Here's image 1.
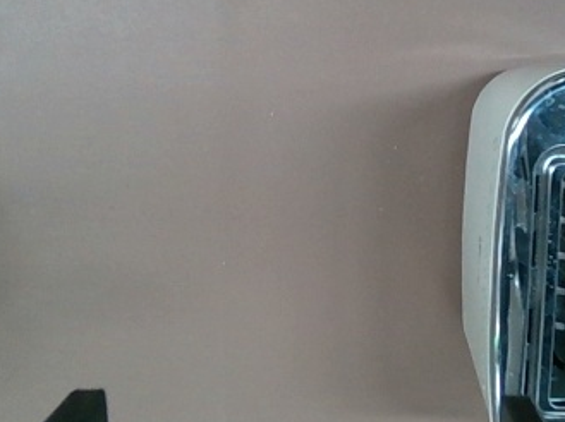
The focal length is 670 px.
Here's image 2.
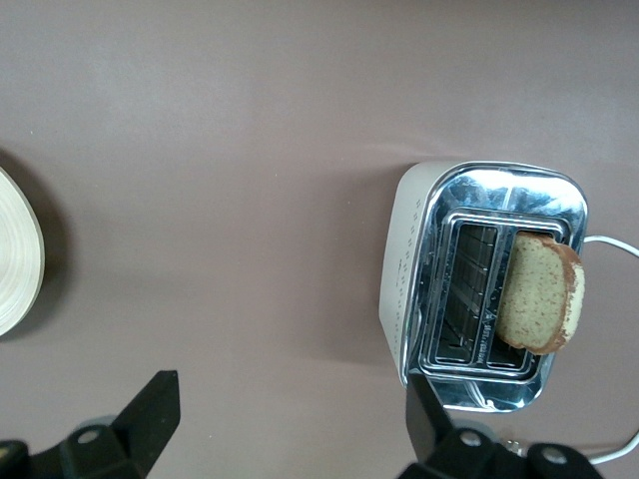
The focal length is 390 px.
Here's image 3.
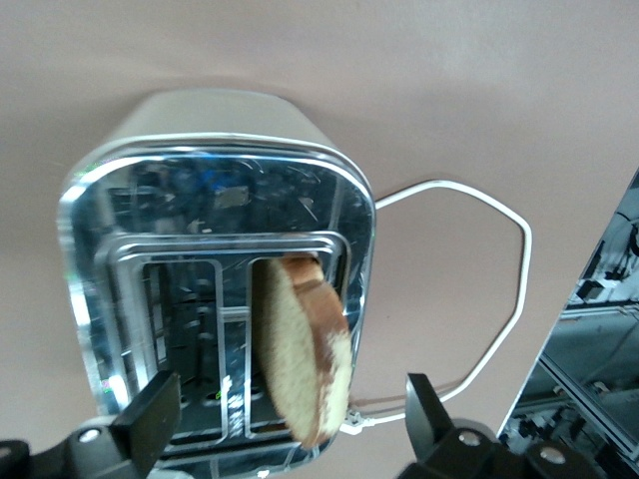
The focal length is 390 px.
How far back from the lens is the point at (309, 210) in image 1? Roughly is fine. 56 cm
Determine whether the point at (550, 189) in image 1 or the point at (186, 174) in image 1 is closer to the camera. the point at (550, 189) in image 1
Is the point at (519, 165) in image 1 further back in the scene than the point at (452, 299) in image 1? no
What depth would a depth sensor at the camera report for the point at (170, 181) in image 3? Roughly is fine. 16 cm
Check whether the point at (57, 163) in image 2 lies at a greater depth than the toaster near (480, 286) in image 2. yes
